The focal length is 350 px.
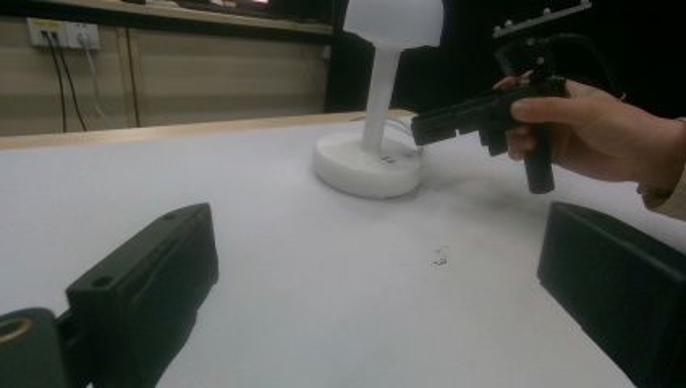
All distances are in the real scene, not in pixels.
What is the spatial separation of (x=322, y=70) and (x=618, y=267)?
74.89 inches

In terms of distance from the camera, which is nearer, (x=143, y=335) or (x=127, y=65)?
(x=143, y=335)

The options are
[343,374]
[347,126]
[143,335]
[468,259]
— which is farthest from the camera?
[347,126]

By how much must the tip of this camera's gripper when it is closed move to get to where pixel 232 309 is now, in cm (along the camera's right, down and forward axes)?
(-7.2, 5.7, 8.2)

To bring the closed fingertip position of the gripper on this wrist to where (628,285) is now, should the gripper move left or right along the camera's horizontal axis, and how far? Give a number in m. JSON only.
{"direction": "right", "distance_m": 0.045}

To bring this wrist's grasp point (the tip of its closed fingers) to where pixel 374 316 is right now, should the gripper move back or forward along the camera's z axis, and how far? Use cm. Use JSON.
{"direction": "forward", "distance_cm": 9.4}

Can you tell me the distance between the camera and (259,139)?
0.434m

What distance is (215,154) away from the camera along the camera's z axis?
1.233 feet

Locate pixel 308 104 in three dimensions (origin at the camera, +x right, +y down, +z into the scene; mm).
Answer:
(-186, -479, 1870)

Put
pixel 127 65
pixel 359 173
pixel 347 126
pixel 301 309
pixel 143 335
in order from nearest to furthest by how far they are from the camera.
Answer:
pixel 143 335
pixel 301 309
pixel 359 173
pixel 347 126
pixel 127 65

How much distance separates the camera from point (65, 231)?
0.231 m

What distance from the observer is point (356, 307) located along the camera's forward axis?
21.1cm

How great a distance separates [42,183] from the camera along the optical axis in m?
0.275

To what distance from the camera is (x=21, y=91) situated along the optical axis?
108.6cm

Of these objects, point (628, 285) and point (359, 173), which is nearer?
point (628, 285)

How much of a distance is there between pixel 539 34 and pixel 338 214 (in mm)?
244

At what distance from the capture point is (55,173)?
291mm

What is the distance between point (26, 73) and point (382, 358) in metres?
1.417

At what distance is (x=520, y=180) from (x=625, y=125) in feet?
0.574

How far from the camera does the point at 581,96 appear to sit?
0.293 meters

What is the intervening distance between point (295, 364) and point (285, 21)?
1614 millimetres

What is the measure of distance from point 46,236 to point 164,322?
21.9cm

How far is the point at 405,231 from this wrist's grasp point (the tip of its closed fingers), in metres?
0.189

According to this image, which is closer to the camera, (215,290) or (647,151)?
(215,290)

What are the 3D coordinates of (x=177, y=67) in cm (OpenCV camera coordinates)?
(-64.8, -49.7, 136.3)

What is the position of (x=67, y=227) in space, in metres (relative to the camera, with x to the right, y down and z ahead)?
(-0.187, 0.022, 0.236)

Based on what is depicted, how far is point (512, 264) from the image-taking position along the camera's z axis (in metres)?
0.277
